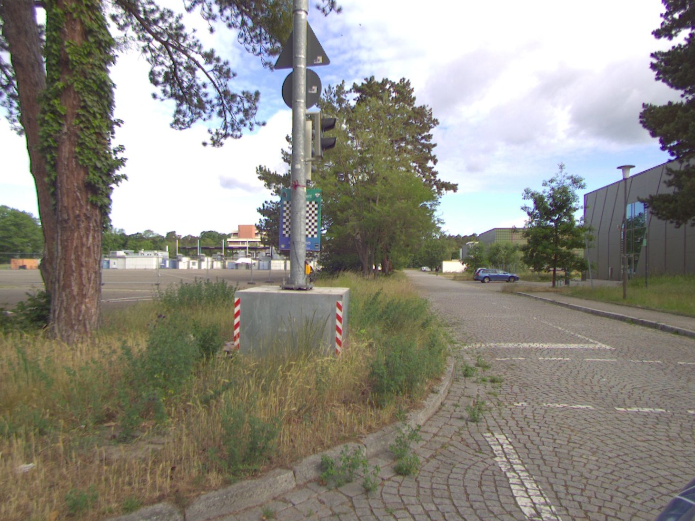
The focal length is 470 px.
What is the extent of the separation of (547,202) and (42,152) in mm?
29573

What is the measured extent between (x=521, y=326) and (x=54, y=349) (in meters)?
10.5

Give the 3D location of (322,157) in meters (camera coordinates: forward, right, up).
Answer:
(6.69, -0.37, 1.40)

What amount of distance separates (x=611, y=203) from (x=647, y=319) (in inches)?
1717

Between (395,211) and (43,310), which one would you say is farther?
(395,211)

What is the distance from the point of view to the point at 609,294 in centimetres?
2231

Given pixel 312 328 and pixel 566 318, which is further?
pixel 566 318

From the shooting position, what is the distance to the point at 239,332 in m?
5.92

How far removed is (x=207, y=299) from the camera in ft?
32.3

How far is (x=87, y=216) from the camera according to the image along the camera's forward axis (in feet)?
21.0

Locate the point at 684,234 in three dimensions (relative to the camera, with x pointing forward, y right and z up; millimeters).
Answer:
(39763, 26558, 1993)

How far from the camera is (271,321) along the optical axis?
5.94 m

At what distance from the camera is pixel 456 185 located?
48732 mm

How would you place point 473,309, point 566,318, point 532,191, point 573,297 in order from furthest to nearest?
point 532,191 > point 573,297 > point 473,309 > point 566,318

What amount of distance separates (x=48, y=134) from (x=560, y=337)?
398 inches

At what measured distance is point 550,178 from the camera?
107ft

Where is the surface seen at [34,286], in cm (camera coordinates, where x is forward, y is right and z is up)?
(713, -498, -40)

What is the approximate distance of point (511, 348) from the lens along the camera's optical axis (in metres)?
9.06

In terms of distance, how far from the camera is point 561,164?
105 feet

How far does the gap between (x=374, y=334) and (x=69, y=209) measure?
4651 millimetres

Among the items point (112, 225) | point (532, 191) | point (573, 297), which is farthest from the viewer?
point (532, 191)

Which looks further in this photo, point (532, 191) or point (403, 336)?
point (532, 191)

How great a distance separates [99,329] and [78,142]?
8.22ft
